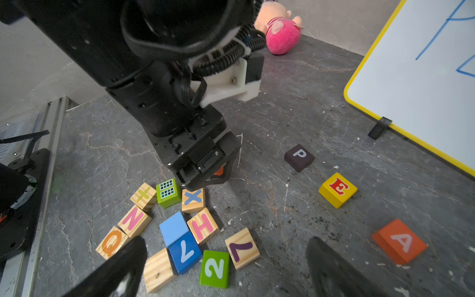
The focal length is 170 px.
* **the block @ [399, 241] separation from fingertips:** 7.6 inches
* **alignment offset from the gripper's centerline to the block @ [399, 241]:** 6.9 inches to the right; 2.7 inches down
